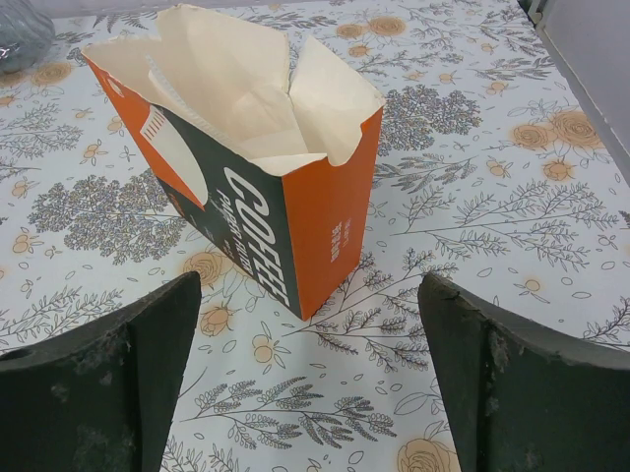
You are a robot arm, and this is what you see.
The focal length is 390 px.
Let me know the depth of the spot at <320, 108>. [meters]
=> Roughly 0.184 meters
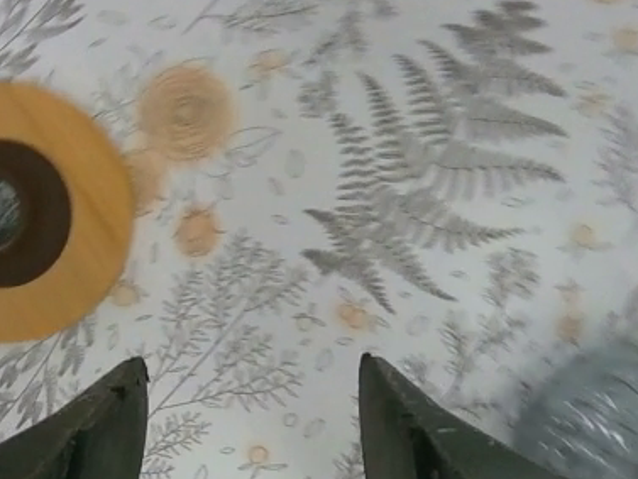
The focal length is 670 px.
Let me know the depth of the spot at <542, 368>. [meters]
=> Roughly 0.304 meters
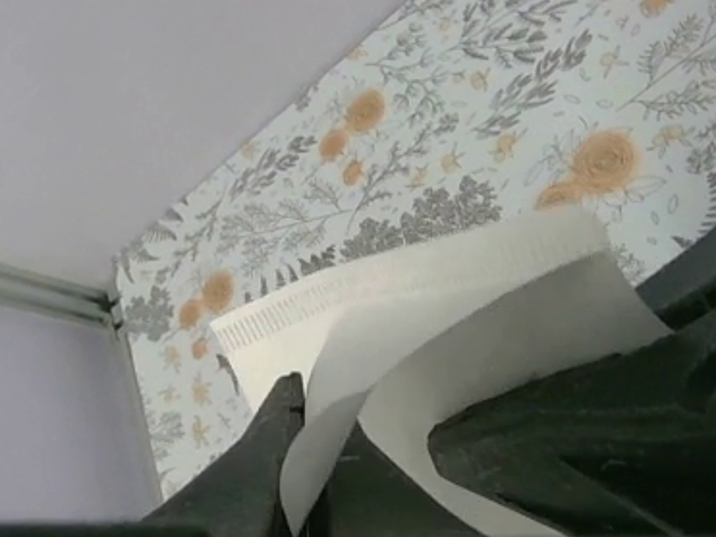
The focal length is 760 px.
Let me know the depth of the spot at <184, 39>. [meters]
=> Roughly 0.626 meters
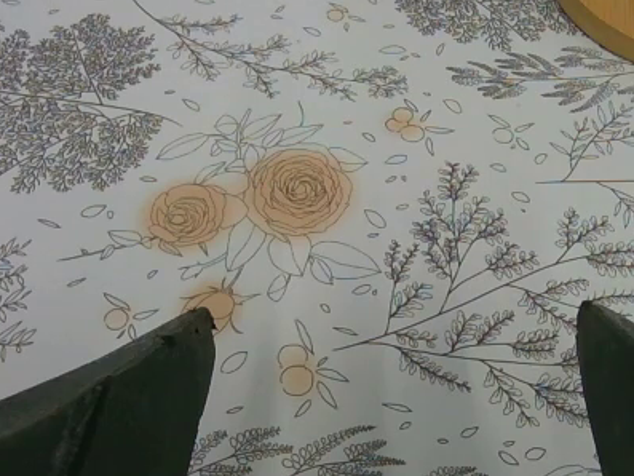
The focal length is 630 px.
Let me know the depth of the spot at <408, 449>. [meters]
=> Roughly 0.190 meters
